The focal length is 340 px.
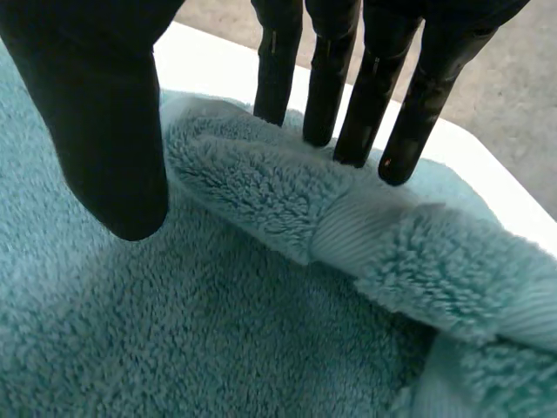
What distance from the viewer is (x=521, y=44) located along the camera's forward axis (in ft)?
1.656

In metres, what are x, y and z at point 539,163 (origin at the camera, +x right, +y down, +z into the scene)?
(0.462, -0.075, 0.594)

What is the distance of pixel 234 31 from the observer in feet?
1.799

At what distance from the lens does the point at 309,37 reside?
0.538 m

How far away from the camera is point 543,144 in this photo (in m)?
0.577

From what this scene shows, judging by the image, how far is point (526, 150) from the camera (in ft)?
1.920

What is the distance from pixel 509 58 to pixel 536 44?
0.036m

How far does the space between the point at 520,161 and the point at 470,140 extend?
0.510 feet

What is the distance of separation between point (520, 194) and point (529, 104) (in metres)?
0.259

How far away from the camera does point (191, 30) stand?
0.536 meters

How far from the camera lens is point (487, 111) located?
22.10 inches

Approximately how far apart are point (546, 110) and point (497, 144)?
0.082m

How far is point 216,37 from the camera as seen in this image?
0.540 metres

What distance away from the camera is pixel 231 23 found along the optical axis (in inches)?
21.39

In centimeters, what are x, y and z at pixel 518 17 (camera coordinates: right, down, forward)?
(34.8, -27.0, 48.7)

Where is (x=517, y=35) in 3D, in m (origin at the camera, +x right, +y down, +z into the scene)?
(0.355, -0.251, 0.499)
